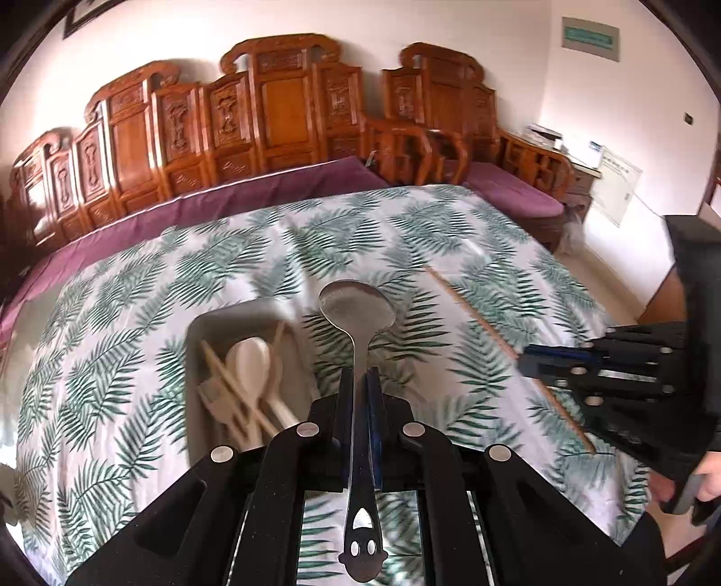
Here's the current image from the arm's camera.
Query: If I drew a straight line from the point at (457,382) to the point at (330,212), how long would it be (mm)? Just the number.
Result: 405
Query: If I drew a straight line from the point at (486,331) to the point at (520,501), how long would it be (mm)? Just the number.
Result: 316
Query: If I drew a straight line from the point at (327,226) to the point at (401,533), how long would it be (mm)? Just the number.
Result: 480
